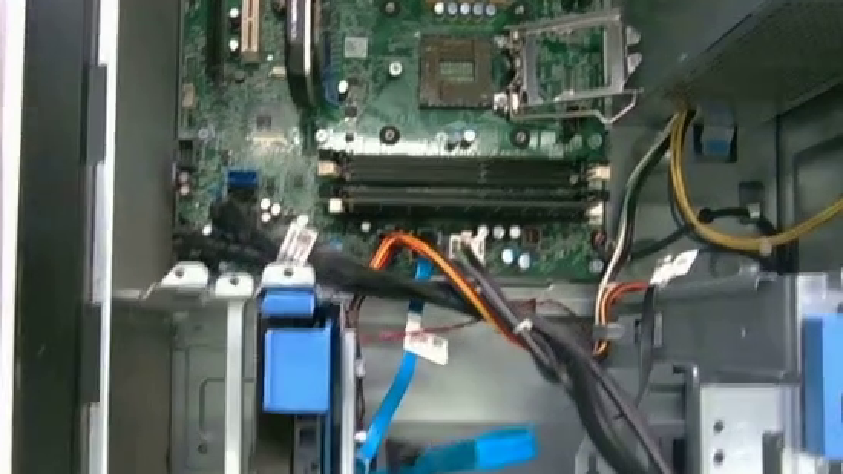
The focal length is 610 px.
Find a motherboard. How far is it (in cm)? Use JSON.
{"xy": [420, 85], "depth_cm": 34.6}
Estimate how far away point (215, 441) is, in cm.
35.2
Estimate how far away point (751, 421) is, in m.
0.197
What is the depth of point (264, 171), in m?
0.344
